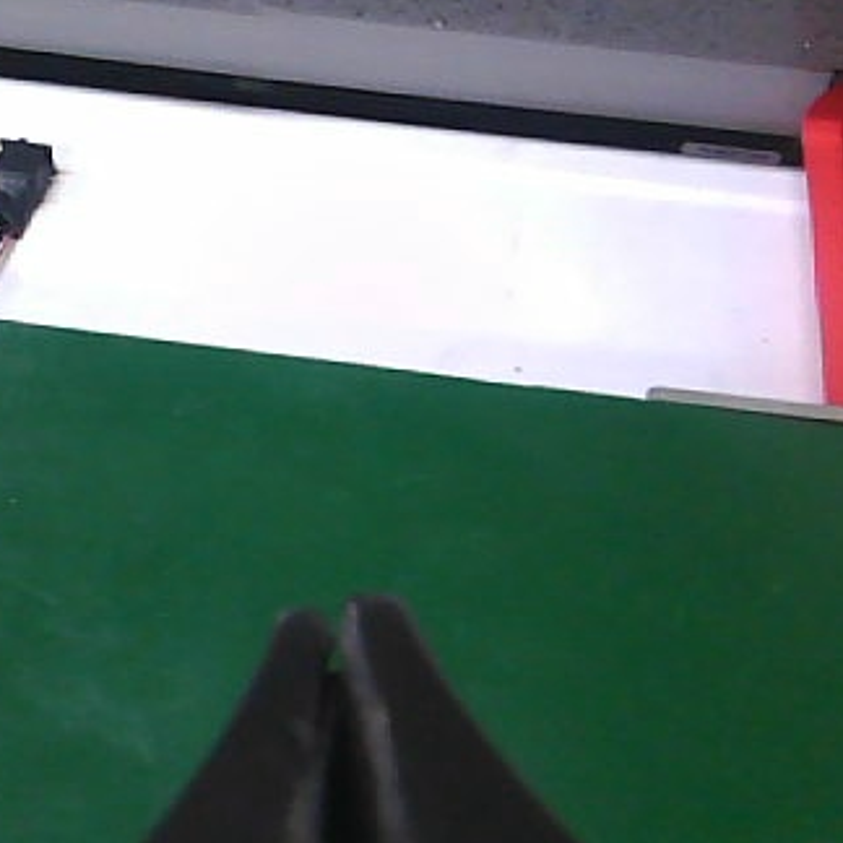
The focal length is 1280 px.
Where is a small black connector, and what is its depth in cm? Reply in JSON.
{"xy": [19, 173], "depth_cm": 49.0}
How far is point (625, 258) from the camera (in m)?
0.482
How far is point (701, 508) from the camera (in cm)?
33.7
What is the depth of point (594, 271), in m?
0.478
